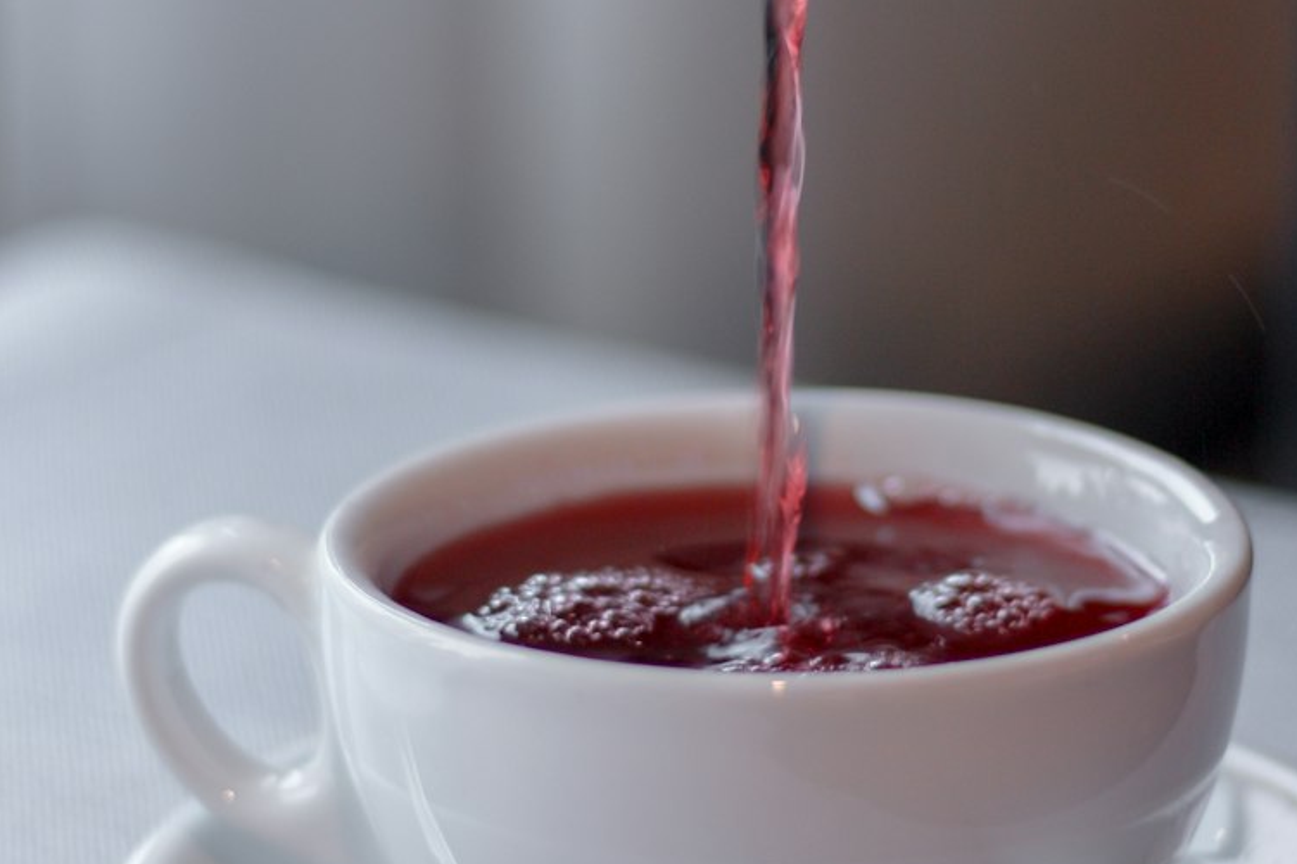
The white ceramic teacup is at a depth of 35.7 centimetres.
